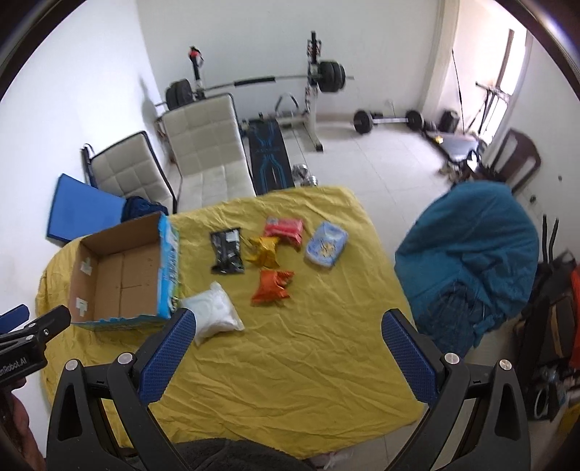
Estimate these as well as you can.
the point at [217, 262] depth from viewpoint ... 52.4 cm.
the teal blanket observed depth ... 65.1 cm.
